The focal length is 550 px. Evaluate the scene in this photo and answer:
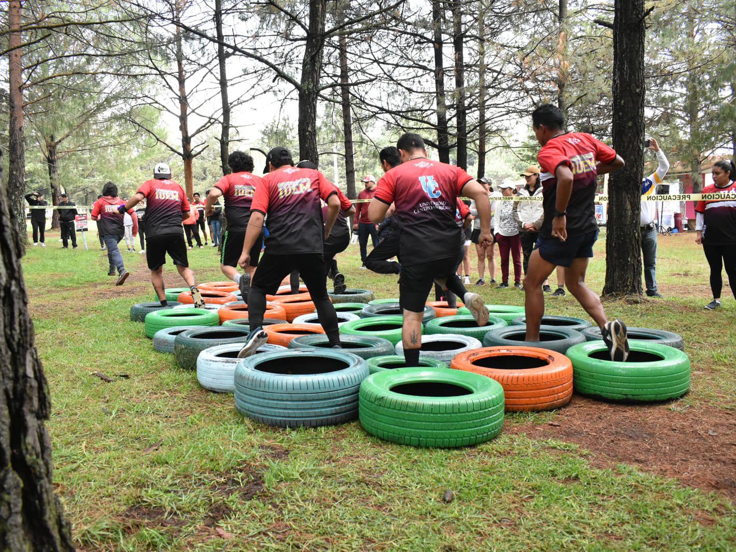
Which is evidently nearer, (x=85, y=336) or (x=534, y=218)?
(x=85, y=336)

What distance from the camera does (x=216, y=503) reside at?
2563 mm

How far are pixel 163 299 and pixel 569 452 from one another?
5804mm

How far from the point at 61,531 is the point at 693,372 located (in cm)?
479

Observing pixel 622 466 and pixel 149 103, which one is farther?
pixel 149 103

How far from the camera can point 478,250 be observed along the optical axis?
10.5 meters

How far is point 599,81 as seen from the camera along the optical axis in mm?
13951

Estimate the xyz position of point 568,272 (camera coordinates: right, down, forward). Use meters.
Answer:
(1.64, -0.03, 4.51)

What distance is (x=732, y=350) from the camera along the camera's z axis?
532 cm

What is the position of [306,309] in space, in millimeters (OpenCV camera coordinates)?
(-768, 415, 6838)

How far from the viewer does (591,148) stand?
4461 millimetres

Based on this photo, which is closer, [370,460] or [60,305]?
[370,460]

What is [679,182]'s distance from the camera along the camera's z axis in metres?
28.6

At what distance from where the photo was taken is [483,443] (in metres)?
3.21

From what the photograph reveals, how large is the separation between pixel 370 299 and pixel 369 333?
2863mm

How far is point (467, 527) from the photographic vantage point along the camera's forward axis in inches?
92.0

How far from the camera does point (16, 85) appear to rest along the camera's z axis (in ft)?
55.6

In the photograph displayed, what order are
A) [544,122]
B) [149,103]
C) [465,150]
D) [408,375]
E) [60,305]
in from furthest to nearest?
[149,103]
[465,150]
[60,305]
[544,122]
[408,375]

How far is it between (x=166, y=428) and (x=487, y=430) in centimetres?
203

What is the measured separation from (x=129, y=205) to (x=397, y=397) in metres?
5.26

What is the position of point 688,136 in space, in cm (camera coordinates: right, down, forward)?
(1195, -519, 2072)

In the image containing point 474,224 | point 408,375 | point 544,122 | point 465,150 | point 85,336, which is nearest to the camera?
point 408,375

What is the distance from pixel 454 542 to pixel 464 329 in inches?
123
